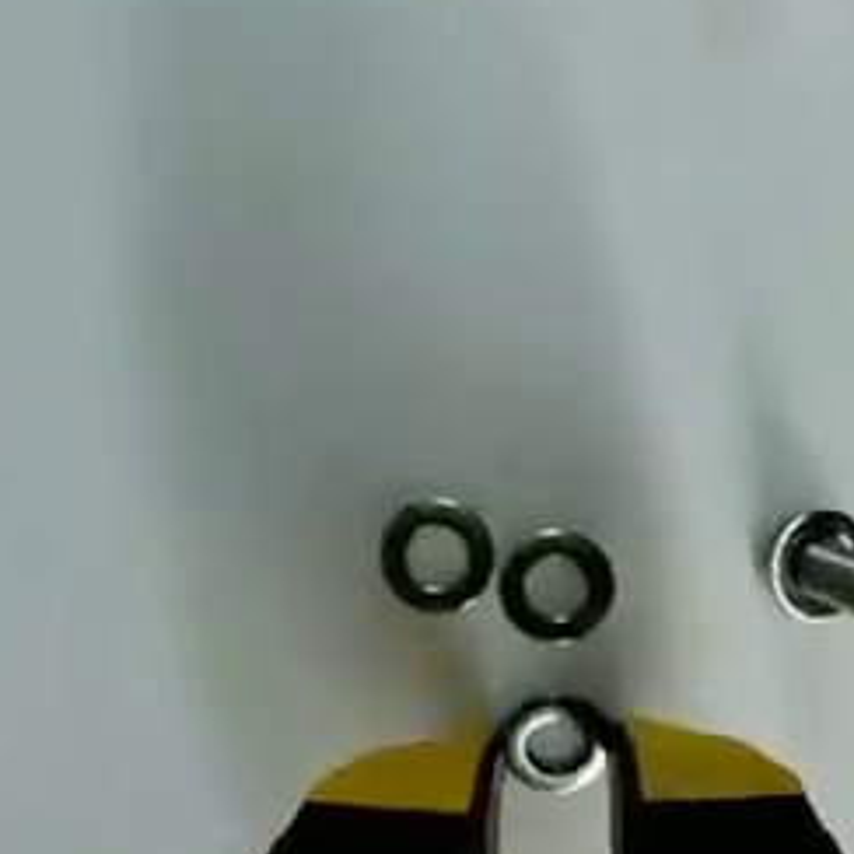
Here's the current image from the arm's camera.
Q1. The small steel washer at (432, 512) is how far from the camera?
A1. 4.8 inches

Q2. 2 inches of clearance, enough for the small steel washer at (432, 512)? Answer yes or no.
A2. yes

